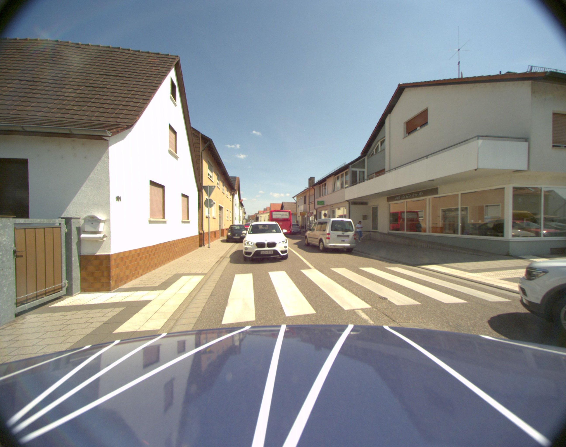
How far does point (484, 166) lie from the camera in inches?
290

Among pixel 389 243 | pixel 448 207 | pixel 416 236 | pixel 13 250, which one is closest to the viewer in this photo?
pixel 13 250

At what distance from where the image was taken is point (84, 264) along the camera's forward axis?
4.24 m

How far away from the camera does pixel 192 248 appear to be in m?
10.5

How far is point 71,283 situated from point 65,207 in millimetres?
1614

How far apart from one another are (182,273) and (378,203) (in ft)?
51.9

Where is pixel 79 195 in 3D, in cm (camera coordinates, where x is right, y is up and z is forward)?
(-437, 64, 425)

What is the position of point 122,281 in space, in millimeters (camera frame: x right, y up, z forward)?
(-3932, -1345, 4846)

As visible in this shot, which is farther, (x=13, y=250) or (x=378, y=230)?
(x=378, y=230)

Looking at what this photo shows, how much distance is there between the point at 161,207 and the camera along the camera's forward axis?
7.09m

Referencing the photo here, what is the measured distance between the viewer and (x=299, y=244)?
15.3 metres

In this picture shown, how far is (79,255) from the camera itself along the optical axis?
14.0ft

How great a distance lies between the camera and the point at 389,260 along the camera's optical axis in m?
8.83

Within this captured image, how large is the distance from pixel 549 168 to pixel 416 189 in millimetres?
4786

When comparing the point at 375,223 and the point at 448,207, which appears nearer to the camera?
the point at 448,207

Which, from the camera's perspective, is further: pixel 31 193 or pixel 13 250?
pixel 31 193

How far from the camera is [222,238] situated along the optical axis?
71.7ft

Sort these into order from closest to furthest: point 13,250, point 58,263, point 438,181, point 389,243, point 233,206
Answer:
point 13,250
point 58,263
point 438,181
point 389,243
point 233,206

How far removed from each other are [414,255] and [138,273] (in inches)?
433

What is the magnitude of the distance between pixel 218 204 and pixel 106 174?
14385 millimetres

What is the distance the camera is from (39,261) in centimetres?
359

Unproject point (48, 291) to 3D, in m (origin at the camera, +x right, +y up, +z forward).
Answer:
(-4.44, -1.23, 3.75)

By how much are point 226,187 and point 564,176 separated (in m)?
25.0
